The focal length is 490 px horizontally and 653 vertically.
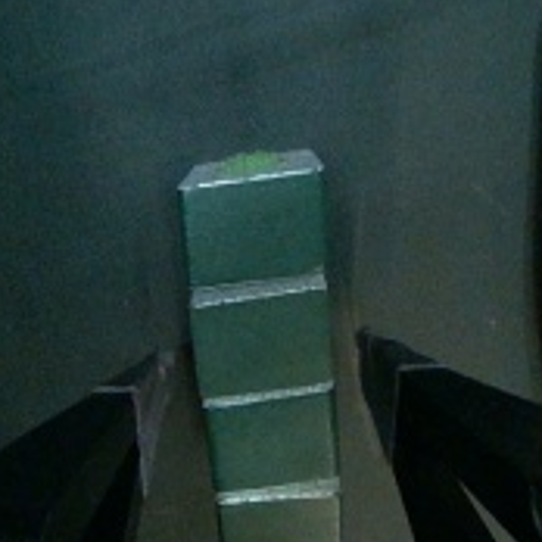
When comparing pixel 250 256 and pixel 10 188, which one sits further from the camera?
pixel 10 188

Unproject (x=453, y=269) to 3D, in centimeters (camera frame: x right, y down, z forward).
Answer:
(5.9, 0.0, 16.2)

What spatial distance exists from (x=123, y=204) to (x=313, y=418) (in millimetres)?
79

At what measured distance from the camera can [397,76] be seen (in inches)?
5.92

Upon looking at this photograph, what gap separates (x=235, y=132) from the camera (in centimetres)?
15.4

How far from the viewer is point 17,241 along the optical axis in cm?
16.1

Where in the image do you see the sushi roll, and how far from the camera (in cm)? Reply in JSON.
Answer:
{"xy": [263, 356], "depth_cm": 13.7}

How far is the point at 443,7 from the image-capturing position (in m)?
0.147

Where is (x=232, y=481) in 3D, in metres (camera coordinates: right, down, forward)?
(-0.012, 0.047, 0.143)

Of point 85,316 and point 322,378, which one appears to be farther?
point 85,316

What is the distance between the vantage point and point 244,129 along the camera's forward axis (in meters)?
0.154

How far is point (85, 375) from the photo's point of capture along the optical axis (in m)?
0.170

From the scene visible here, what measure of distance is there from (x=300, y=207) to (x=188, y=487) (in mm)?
95

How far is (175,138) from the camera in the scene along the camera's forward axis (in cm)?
15.4

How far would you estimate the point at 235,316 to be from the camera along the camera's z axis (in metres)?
0.135

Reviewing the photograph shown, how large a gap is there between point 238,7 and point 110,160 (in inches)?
2.11

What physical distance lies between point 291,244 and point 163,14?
0.066 m
